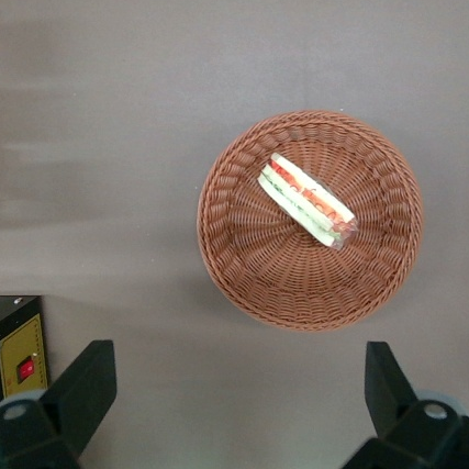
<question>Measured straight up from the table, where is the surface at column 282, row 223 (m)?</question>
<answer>About 0.016 metres</answer>
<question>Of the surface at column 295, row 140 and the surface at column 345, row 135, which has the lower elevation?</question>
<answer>The surface at column 295, row 140</answer>
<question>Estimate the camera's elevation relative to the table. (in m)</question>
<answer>About 0.600 metres</answer>
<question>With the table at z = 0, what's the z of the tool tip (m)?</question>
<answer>About 0.447 metres</answer>
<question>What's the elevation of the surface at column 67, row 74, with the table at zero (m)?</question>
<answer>About 0.000 metres</answer>
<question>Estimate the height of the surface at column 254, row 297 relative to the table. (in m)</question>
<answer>About 0.041 metres</answer>
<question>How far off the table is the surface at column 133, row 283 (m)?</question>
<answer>About 0.000 metres</answer>
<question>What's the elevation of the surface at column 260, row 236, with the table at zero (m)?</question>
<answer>About 0.015 metres</answer>
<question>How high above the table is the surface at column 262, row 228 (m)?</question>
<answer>About 0.015 metres</answer>
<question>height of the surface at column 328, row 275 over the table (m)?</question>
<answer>About 0.016 metres</answer>
